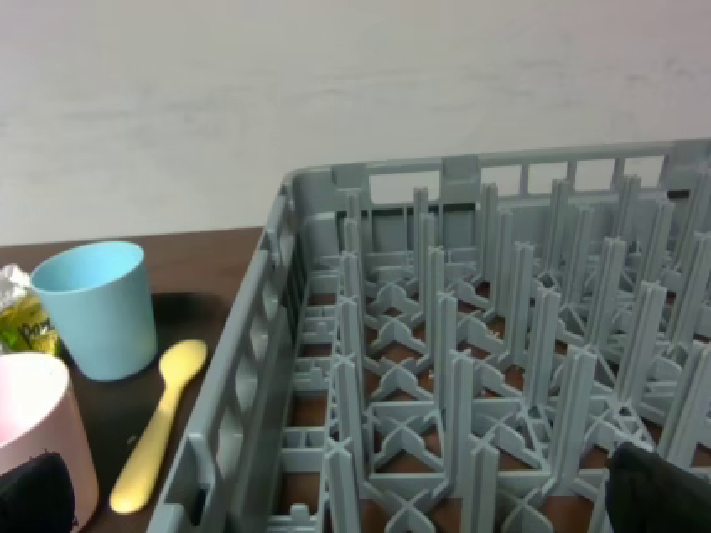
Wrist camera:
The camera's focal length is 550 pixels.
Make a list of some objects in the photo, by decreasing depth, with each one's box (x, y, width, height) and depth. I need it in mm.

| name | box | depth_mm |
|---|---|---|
| light blue cup | [32, 241, 126, 141] | 351 |
| yellow spoon | [109, 340, 99, 175] | 302 |

